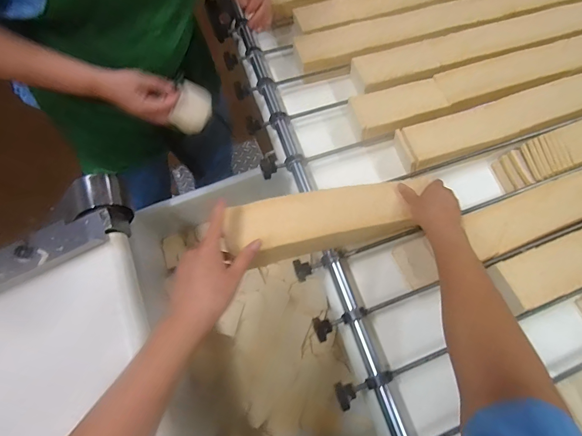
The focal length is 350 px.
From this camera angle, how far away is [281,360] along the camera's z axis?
0.80 m

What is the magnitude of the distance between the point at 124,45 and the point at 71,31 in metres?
0.08

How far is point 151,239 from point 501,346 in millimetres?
720

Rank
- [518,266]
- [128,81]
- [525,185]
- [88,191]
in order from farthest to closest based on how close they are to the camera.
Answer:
[88,191] > [128,81] > [525,185] > [518,266]

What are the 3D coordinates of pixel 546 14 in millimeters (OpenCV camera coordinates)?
(546, -434, 686)

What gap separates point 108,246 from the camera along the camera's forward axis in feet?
2.19

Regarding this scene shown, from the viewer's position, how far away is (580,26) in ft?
2.18

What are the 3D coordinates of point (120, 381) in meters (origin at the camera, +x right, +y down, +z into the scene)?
(-0.150, 0.147, 0.330)

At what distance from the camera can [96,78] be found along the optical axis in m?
0.63

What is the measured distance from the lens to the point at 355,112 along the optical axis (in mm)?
639

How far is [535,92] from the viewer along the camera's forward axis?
0.62 m

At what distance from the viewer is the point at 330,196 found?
0.52 meters

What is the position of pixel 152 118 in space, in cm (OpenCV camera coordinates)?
(-25.1, -18.3, 67.2)

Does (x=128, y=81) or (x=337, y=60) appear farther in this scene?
(x=337, y=60)

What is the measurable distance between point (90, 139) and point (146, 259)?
0.30 meters

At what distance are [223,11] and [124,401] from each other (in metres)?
0.84

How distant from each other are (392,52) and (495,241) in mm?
430

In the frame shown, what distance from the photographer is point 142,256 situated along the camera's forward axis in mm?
812

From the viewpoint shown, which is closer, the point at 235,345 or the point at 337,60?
the point at 337,60

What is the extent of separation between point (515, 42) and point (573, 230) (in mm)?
411

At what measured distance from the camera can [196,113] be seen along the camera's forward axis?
71.1 cm

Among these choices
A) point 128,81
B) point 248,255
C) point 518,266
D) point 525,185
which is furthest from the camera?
point 128,81

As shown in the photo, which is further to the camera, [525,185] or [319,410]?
[319,410]
